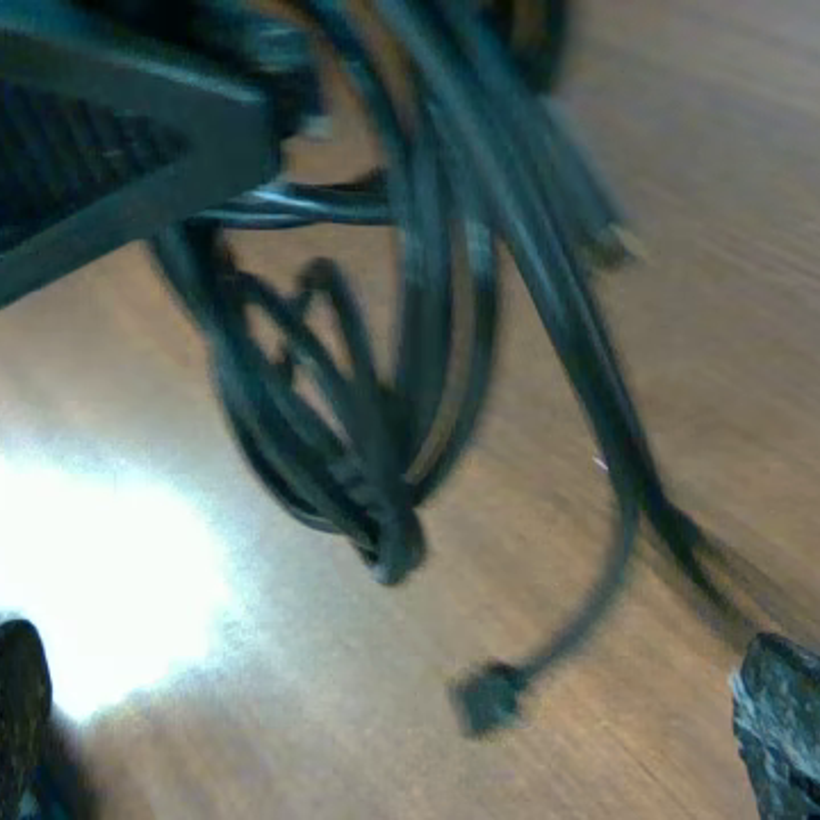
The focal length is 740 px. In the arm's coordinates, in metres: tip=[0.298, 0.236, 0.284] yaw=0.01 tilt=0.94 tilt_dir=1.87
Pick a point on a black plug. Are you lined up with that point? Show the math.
Black plug: pixel (484, 695)
Going straight down, the gripper lands at: (630, 744)
Error right in the picture ≈ -0.069 m
Error up in the picture ≈ 0.024 m
Picture right, in the arm's axes = (cos(yaw), sin(yaw)) = (cos(0.01), sin(0.01)) = (1.000, 0.010)
Picture up, in the arm's axes = (-sin(yaw), cos(yaw)) = (-0.010, 1.000)
Move = error right · picture right + error up · picture up = -0.069 · (1.000, 0.010) + 0.024 · (-0.010, 1.000) = (-0.069, 0.023) m
New position = tip + move = (0.298, 0.236) + (-0.069, 0.023) = (0.229, 0.259) m
Distance to move = √((-0.069)² + 0.023²) = 0.073 m
Lined up (within 0.02 m)? 0.073 ≥ 0.02, so no
